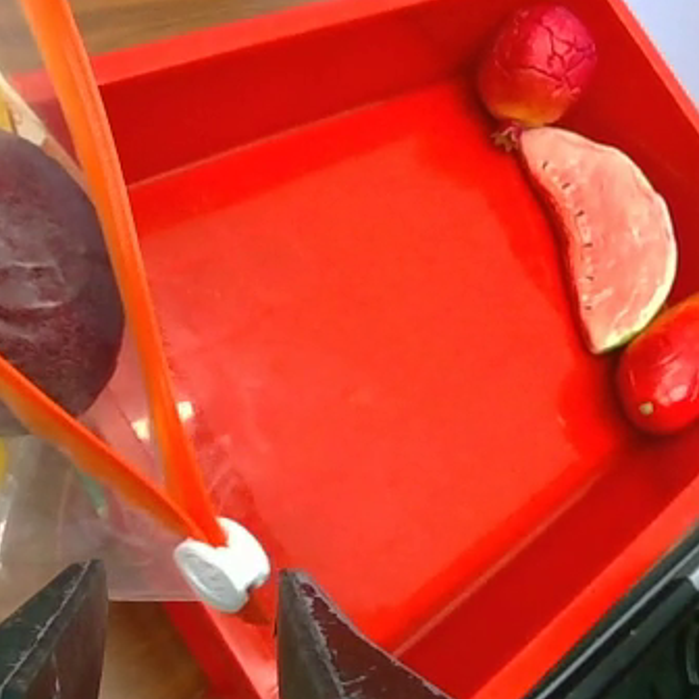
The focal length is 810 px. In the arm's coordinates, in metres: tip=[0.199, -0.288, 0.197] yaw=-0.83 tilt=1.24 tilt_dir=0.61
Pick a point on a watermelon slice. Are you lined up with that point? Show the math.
Watermelon slice: pixel (616, 223)
Where the gripper would land if lowered straight down: (189, 592)
Offset right in the picture ≈ 0.316 m
Offset up in the picture ≈ 0.277 m
Picture right, in the arm's axes = (cos(yaw), sin(yaw)) = (cos(-0.83), sin(-0.83)) = (0.675, -0.738)
Picture up, in the arm's axes = (-sin(yaw), cos(yaw)) = (0.738, 0.675)
Move = offset right * picture right + offset up * picture up = 0.316 * (0.675, -0.738) + 0.277 * (0.738, 0.675) = (0.418, -0.046) m
New position = tip + move = (0.199, -0.288) + (0.418, -0.046) = (0.617, -0.334) m
Length of the move = sqrt(0.418^2 + (-0.046)^2) = 0.421 m
Lined up (within 0.02 m)? 0.421 >= 0.02, so no
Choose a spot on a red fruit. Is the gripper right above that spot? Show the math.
Red fruit: pixel (685, 358)
Where the gripper would land if lowered straight down: (189, 592)
Offset right in the picture ≈ 0.333 m
Offset up in the picture ≈ 0.183 m
Picture right, in the arm's axes = (cos(yaw), sin(yaw)) = (cos(-0.83), sin(-0.83)) = (0.675, -0.738)
Picture up, in the arm's axes = (-sin(yaw), cos(yaw)) = (0.738, 0.675)
Move = offset right * picture right + offset up * picture up = 0.333 * (0.675, -0.738) + 0.183 * (0.738, 0.675) = (0.360, -0.122) m
New position = tip + move = (0.199, -0.288) + (0.360, -0.122) = (0.559, -0.410) m
Length of the move = sqrt(0.360^2 + (-0.122)^2) = 0.380 m
Lined up (within 0.02 m)? 0.380 >= 0.02, so no
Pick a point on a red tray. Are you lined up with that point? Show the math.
Red tray: pixel (412, 429)
Where the gripper would land if lowered straight down: (189, 592)
Offset right in the picture ≈ 0.180 m
Offset up in the picture ≈ 0.133 m
Picture right, in the arm's axes = (cos(yaw), sin(yaw)) = (cos(-0.83), sin(-0.83)) = (0.675, -0.738)
Picture up, in the arm's axes = (-sin(yaw), cos(yaw)) = (0.738, 0.675)
Move = offset right * picture right + offset up * picture up = 0.180 * (0.675, -0.738) + 0.133 * (0.738, 0.675) = (0.220, -0.043) m
New position = tip + move = (0.199, -0.288) + (0.220, -0.043) = (0.419, -0.331) m
Length of the move = sqrt(0.220^2 + (-0.043)^2) = 0.224 m
Lined up (within 0.02 m)? 0.224 >= 0.02, so no
